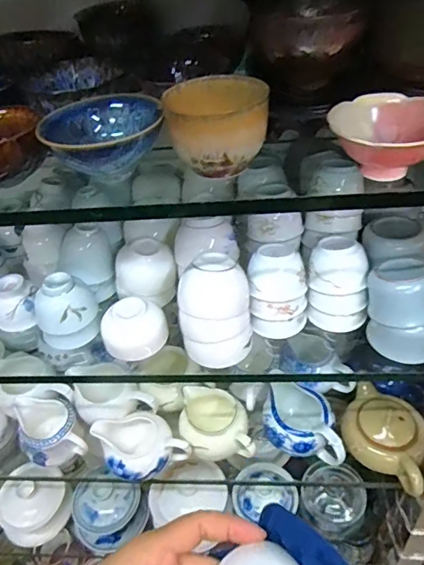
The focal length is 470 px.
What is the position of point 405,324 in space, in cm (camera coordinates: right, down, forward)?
(16.3, 3.5, 39.8)

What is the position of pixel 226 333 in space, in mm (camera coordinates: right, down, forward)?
(13, 45, 419)

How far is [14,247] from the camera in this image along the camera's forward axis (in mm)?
562

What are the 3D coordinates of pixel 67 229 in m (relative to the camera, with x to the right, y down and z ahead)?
(-0.151, -0.055, 0.483)

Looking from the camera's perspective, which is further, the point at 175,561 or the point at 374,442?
the point at 374,442

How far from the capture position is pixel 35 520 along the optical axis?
642mm

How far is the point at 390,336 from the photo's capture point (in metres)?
0.413

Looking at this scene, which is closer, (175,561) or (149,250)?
(175,561)

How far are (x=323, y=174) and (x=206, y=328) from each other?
179 mm

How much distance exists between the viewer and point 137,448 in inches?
22.29

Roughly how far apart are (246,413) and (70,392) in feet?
0.725

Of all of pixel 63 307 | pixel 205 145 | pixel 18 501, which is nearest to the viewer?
pixel 205 145

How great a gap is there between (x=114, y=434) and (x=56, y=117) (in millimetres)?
379

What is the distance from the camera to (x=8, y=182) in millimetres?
336

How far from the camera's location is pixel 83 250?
47.8 centimetres

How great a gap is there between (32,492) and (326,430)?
16.52 inches

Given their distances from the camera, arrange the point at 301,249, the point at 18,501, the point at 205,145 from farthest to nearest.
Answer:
the point at 18,501 > the point at 301,249 > the point at 205,145

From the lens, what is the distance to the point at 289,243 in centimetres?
45.1

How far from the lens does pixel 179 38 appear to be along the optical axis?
445 millimetres

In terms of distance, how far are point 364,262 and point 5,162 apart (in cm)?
29.8

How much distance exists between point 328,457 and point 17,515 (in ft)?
1.403

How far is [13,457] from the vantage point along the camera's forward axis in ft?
2.471

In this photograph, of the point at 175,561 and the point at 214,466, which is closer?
the point at 175,561
